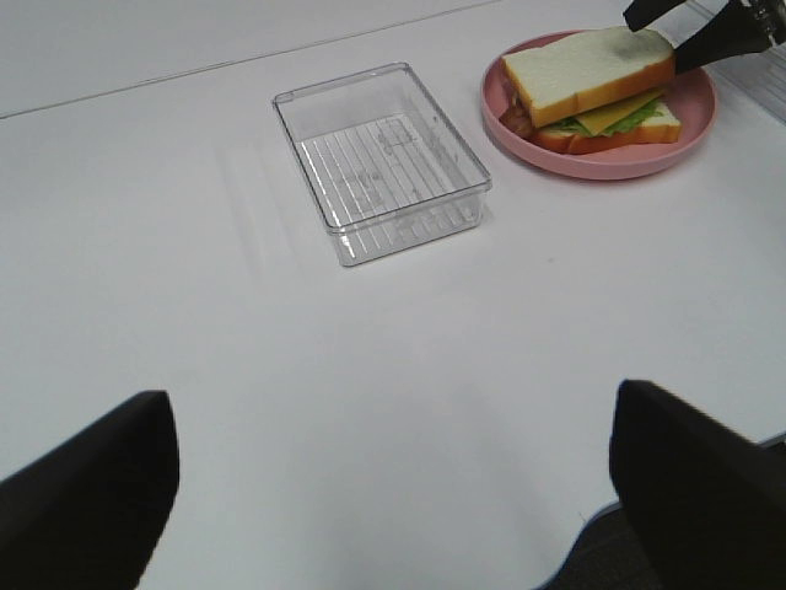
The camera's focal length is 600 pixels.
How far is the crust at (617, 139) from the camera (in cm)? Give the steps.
True size ≈ 12.3 cm
Edge pixels: (536, 144), (678, 136)
Size in the image = √((678 − 536)² + (144 − 136)²) = 142 px
Depth = focal length × true size / size in the image = 600 × 12.3 / 142 = 52.0 cm
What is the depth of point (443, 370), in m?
0.409
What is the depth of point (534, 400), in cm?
39.1
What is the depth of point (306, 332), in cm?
43.6
